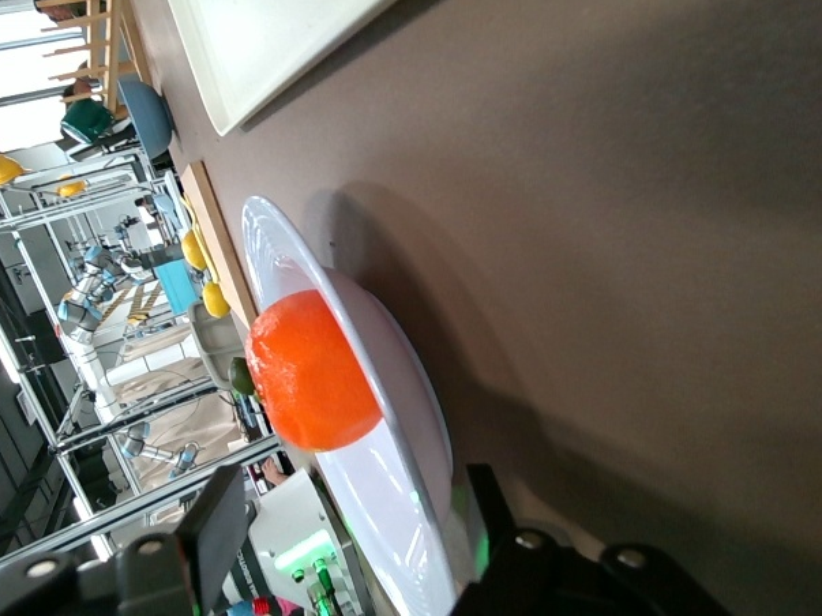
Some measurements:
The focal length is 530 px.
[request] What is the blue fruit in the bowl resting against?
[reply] The fruit is orange, not blue; it rests against the bowl's inside.
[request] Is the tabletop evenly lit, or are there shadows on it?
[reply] There are dark shadows on it.
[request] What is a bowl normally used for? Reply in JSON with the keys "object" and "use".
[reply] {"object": "bowl", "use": "holding food"}
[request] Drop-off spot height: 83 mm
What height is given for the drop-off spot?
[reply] The drop-off spot height is given as 83 mm.
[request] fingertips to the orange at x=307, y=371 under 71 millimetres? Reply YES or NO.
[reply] YES
